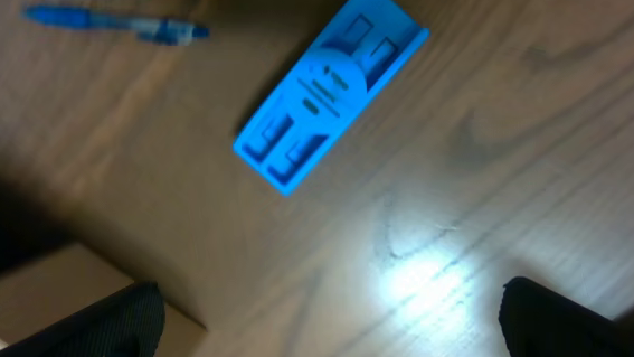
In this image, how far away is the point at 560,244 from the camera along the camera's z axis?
0.253m

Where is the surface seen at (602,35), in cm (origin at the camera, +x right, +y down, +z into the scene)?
(18.3, -9.2, 22.4)

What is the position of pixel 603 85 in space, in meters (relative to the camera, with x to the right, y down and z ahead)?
(0.188, -0.061, 0.230)

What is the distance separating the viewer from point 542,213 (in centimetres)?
25.1

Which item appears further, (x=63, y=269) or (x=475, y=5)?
(x=63, y=269)

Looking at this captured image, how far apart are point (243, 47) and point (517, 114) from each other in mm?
196

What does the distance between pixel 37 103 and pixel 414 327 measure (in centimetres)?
34.4

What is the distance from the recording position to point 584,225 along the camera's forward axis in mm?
248

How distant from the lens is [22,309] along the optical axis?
0.233 meters

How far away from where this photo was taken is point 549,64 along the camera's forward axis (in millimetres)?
232

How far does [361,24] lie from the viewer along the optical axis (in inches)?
9.20

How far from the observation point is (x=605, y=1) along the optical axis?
0.220 m

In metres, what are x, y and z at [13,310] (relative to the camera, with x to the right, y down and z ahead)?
(-0.188, 0.082, 0.230)

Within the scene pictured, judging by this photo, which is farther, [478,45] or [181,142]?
[181,142]

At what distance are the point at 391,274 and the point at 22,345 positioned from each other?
9.52 inches

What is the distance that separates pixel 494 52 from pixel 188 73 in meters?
0.215

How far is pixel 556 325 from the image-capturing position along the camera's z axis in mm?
71

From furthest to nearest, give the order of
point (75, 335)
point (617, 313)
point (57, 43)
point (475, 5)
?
point (57, 43) > point (617, 313) > point (475, 5) > point (75, 335)

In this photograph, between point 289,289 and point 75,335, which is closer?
point 75,335

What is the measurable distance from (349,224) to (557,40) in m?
0.186

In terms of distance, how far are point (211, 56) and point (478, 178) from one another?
0.687ft

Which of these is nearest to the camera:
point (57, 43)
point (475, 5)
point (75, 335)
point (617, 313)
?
point (75, 335)

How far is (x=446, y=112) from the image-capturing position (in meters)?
0.247
